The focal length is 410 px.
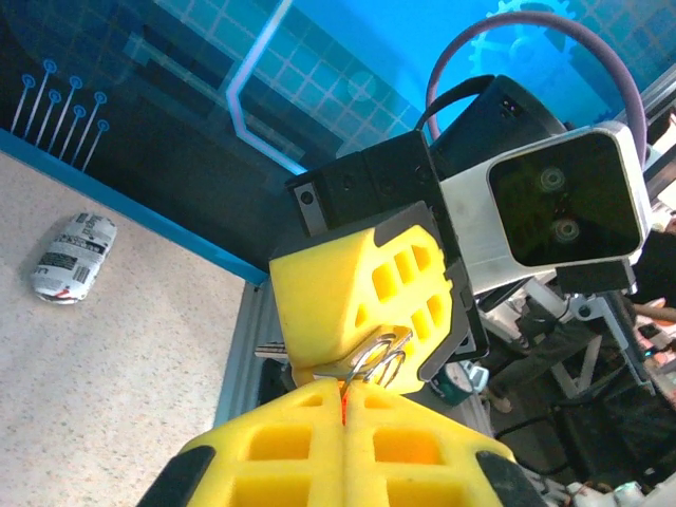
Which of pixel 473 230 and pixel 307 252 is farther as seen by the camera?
pixel 473 230

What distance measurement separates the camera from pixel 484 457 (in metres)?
0.061

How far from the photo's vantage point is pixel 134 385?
480 millimetres

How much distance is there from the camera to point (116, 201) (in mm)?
686

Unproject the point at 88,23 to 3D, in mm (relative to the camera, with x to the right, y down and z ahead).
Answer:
(-344, -316, 560)

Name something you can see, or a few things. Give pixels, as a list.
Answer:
- keyring [379, 358]

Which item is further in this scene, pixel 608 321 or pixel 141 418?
pixel 608 321

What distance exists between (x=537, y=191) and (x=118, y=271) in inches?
22.85

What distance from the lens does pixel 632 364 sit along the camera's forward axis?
584mm

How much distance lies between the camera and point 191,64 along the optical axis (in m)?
0.594

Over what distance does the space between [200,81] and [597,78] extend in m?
0.602

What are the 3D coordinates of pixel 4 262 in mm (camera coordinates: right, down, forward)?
(-396, 11, 483)

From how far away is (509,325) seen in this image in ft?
4.579

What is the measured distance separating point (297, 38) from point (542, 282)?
612 mm

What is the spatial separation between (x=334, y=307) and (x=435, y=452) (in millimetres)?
45

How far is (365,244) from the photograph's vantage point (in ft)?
0.367

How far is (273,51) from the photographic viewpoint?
1.928ft

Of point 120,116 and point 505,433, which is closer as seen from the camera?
point 120,116
